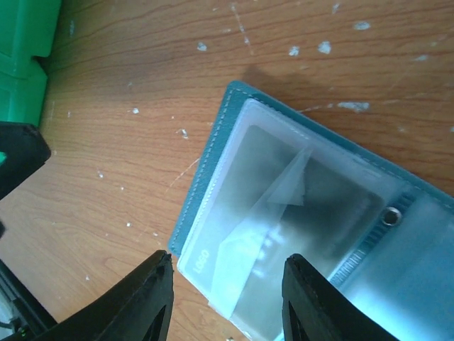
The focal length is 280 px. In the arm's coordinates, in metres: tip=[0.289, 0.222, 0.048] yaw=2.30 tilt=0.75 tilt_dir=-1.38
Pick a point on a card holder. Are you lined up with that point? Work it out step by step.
Card holder: pixel (282, 187)
Going straight down, the gripper lands at: (265, 243)
Gap right in the image ≈ 0.009 m
Gap up in the image ≈ 0.025 m
Image right, in the arm's axes = (cos(yaw), sin(yaw)) = (cos(2.30), sin(2.30)) = (-0.666, 0.746)
Image up, in the arm's axes = (-sin(yaw), cos(yaw)) = (-0.746, -0.666)
Move = gap right · image right + gap up · image up = 0.009 · (-0.666, 0.746) + 0.025 · (-0.746, -0.666) = (-0.025, -0.010) m
Target = tip + move = (0.289, 0.222) + (-0.025, -0.010) = (0.264, 0.212) m
Distance to move = √((-0.025)² + (-0.010)²) = 0.027 m
Lined up (within 0.02 m)? 0.027 ≥ 0.02, so no
